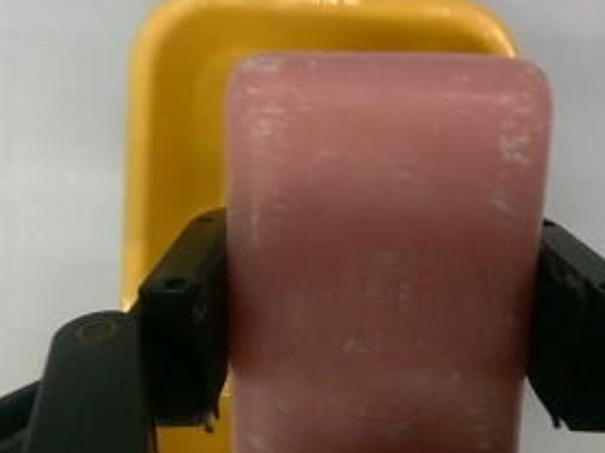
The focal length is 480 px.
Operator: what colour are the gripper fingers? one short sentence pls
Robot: The gripper fingers are black.
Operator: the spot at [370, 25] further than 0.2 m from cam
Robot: No.
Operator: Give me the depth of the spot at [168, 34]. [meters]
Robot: 0.113
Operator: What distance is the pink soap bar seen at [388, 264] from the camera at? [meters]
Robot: 0.066
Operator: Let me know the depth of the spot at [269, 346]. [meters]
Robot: 0.072
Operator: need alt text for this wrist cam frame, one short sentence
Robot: A gripper holds a rounded block above a tray on a pale surface.
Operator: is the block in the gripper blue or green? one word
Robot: Pink
